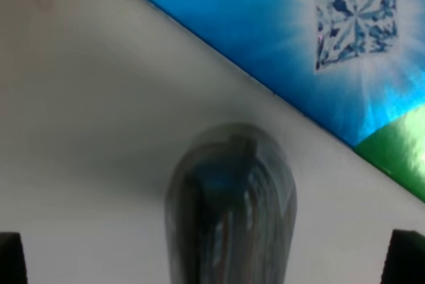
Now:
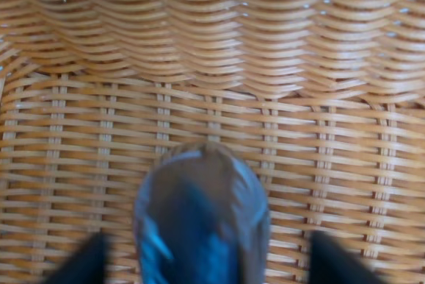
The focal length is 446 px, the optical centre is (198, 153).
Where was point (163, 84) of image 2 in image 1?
out of view
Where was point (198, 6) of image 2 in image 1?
out of view
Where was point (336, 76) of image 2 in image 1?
out of view
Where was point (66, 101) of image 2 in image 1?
out of view
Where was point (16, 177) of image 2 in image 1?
out of view
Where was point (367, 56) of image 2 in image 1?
out of view
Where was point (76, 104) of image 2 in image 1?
out of view
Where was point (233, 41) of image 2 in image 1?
out of view
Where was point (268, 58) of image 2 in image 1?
out of view
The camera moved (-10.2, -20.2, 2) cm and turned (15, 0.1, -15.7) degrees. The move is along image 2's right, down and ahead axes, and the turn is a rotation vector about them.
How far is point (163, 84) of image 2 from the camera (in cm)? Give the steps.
Match in image 1: out of view, so can't triangulate
Estimated depth ≈ 19.1 cm
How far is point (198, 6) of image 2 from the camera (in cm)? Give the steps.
Match in image 1: out of view, so can't triangulate
Estimated depth ≈ 13.8 cm
